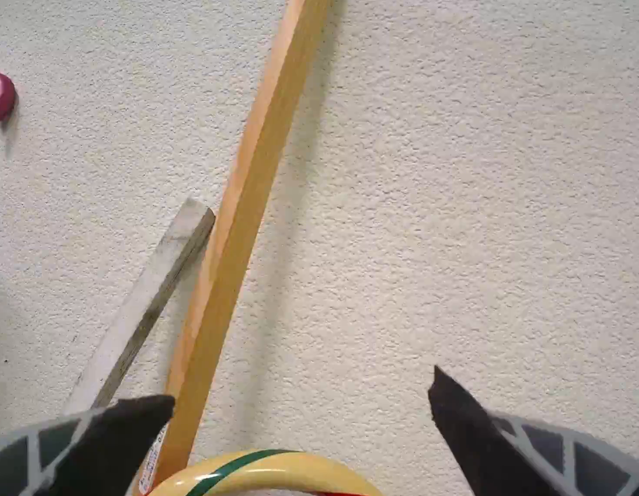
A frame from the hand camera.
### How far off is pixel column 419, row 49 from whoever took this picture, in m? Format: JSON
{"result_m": 0.271}

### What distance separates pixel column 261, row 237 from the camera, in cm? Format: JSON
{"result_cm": 28.4}

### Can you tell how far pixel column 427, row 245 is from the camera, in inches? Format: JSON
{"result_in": 10.2}

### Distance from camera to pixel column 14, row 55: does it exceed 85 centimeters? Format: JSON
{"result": false}

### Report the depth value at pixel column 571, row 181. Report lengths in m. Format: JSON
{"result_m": 0.243}

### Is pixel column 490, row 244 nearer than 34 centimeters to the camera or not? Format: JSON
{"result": true}

